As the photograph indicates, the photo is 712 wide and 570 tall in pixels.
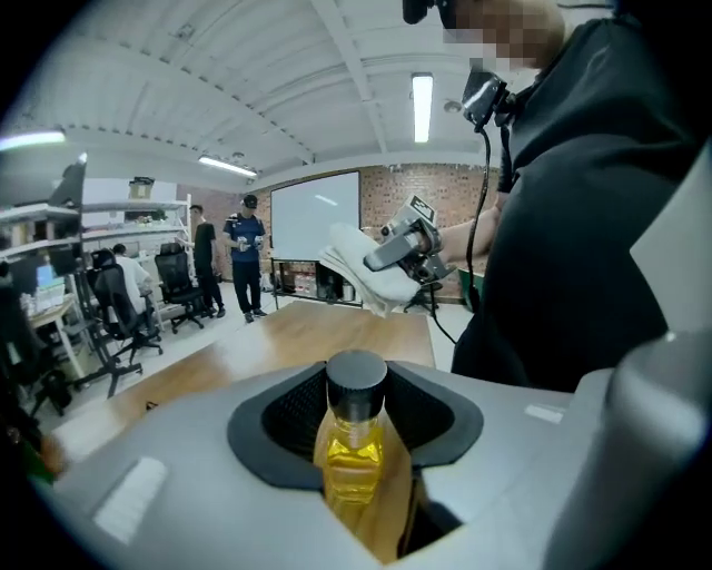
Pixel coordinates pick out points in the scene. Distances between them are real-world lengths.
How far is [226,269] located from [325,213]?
421.7 cm

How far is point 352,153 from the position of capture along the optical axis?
9.241ft

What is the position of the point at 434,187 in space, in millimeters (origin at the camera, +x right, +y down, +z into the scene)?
(1380, -1658, 2574)

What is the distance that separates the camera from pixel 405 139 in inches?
95.07

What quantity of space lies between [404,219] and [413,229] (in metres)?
0.027

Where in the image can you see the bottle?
[357, 444]

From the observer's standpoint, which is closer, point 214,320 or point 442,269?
point 442,269

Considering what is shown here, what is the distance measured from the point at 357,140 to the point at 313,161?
102.6 centimetres

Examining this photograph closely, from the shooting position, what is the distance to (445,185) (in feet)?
8.228

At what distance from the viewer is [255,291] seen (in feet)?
6.818

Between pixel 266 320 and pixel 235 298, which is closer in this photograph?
pixel 266 320

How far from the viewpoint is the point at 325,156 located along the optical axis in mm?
2954

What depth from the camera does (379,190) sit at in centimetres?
285.6

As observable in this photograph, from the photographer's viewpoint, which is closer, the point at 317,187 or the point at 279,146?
the point at 317,187

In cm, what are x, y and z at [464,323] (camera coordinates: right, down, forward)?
(153.7, 58.9, 210.7)

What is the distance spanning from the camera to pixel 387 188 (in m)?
2.807

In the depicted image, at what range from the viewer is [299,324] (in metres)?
0.556

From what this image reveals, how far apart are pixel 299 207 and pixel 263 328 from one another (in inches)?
63.84
